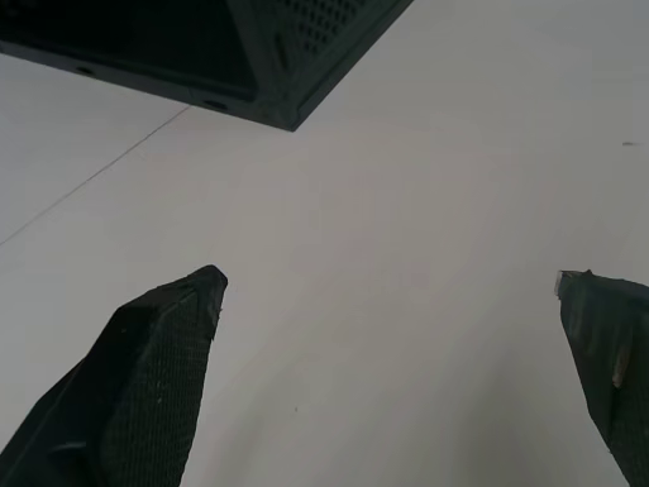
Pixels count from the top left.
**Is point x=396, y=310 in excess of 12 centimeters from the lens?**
yep

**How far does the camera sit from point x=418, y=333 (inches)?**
6.5 inches

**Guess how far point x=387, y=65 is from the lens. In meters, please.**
0.282 meters

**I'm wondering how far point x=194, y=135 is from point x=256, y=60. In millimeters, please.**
64 millimeters

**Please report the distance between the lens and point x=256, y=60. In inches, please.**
9.1 inches

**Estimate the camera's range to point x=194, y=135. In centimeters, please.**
27.3 centimeters

